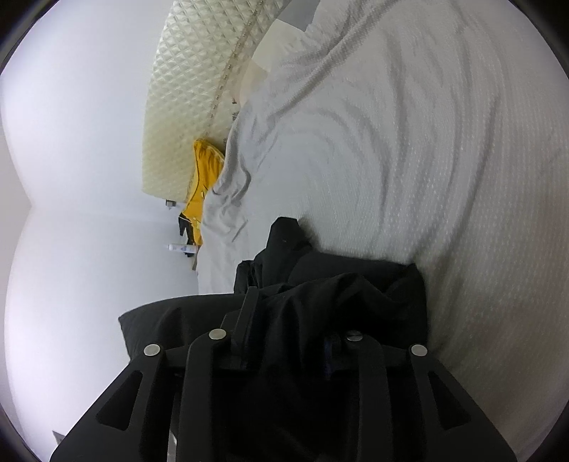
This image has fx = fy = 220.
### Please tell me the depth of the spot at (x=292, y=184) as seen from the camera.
38.5 centimeters.

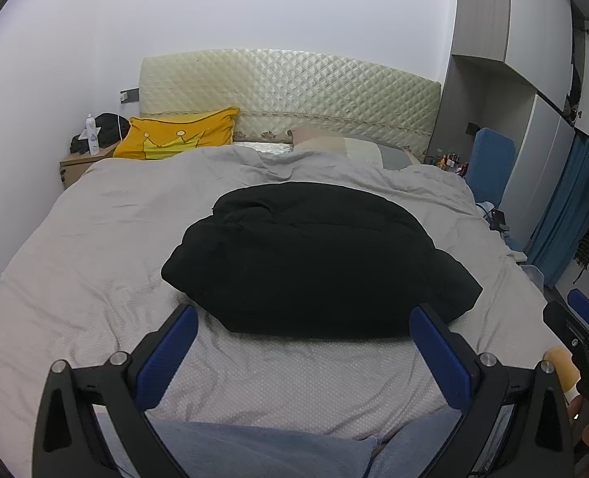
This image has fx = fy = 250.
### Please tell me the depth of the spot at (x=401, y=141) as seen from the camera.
125.3 centimeters.

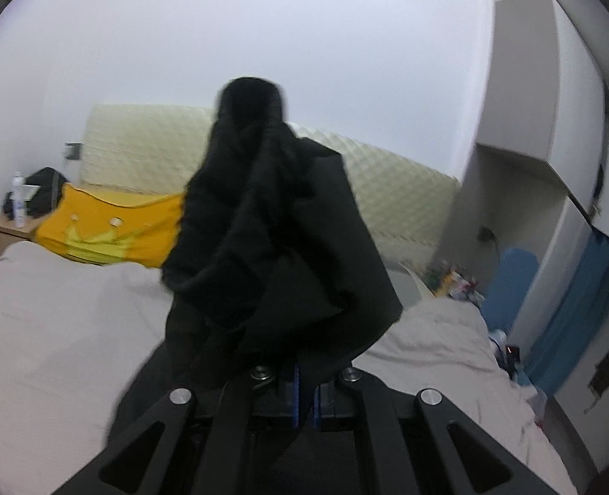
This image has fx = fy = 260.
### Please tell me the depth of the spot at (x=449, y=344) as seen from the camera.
63.4 centimeters.

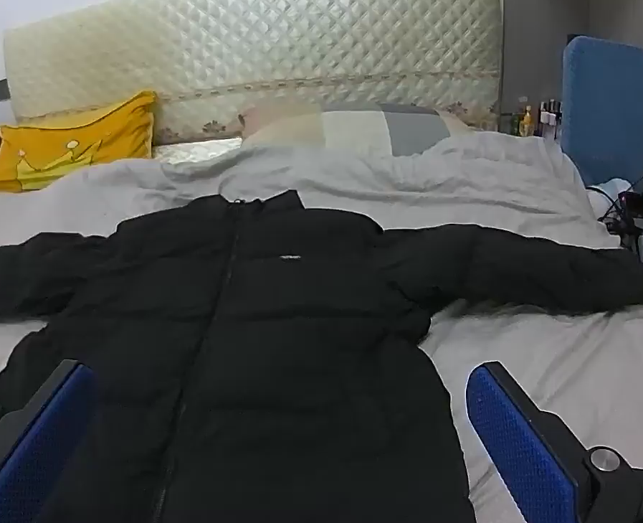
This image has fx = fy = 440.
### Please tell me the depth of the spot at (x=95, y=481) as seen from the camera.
32.9 centimeters.

